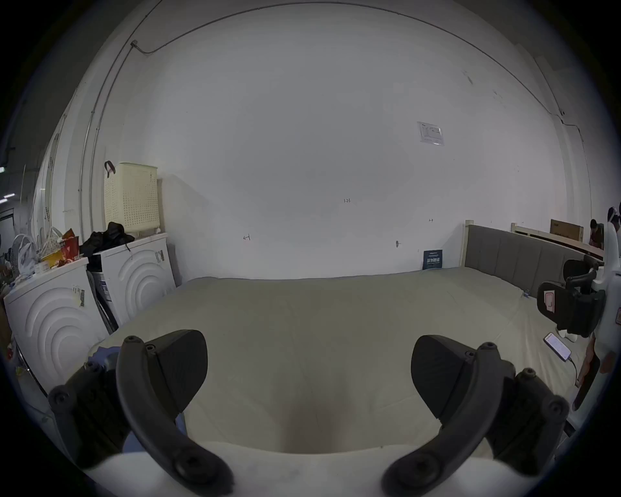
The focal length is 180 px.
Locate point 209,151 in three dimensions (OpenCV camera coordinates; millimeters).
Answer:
(-690, -660, 1006)

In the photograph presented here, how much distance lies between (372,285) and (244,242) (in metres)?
0.821

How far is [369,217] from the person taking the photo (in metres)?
1.090

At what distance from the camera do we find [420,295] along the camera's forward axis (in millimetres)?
756

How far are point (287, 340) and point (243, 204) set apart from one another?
0.863 metres

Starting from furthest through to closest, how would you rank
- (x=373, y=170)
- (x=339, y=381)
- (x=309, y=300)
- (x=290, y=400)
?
(x=373, y=170) → (x=309, y=300) → (x=339, y=381) → (x=290, y=400)

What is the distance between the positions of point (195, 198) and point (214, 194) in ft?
0.516

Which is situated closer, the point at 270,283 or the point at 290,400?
the point at 290,400

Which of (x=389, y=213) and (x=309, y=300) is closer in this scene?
(x=309, y=300)

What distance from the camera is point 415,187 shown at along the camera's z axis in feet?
3.424

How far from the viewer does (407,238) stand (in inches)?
43.84

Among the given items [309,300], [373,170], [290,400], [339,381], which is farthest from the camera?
[373,170]

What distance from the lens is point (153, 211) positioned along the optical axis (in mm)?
953

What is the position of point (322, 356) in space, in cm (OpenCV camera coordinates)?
(3.4, 30.9, 47.3)

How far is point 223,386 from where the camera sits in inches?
13.72

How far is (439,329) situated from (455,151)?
1.293 meters

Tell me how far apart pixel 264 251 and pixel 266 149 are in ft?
2.118

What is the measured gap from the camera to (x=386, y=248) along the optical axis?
3.698 ft

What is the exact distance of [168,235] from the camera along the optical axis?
3.686 feet

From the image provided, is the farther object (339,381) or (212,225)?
(212,225)

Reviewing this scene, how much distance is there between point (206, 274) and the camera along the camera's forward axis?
1178 mm

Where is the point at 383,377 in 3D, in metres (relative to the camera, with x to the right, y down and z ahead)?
(0.185, 0.326, 0.370)

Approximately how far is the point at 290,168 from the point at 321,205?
29.5 centimetres
